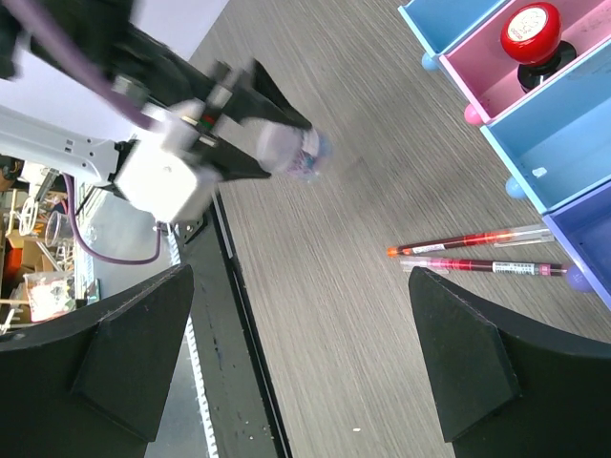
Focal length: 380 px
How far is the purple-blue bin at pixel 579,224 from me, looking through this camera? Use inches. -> about 10.2 in
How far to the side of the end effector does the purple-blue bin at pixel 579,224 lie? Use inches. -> right: 7.6 in
